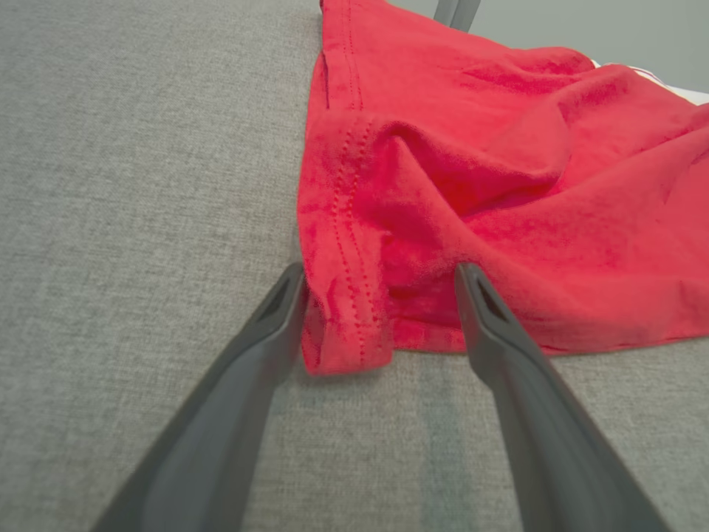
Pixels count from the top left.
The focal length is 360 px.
Distance, the spot at pixel [684, 50] to the spot at pixel [500, 125]? Answer in centimetres. No need to be exact. Don't use digits. Answer: seventy-four centimetres
Depth of the spot at pixel [450, 490] from the viewer? Answer in centimetres. No need to be exact. Don't use digits. Answer: ten centimetres
What's the camera depth reading for the spot at pixel [699, 154]? Answer in centimetres. No need to be exact. Don't use digits. Answer: twenty centimetres
Estimate the camera's range to the spot at pixel [500, 125]. Answer in centimetres. No need to be exact. Don't use digits. Answer: nineteen centimetres
Give me the depth of the spot at pixel [461, 199]. Answer in centimetres. No need to be exact. Don't use digits. Answer: thirteen centimetres
